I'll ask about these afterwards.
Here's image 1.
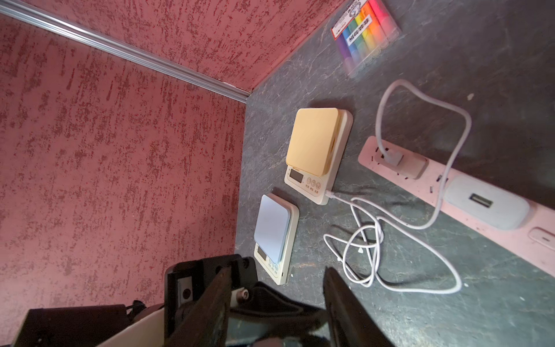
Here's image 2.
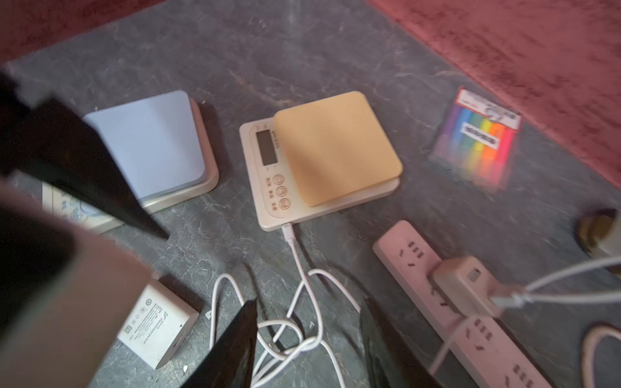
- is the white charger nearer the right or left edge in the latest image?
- Left
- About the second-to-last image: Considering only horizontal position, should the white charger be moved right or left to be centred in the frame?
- Left
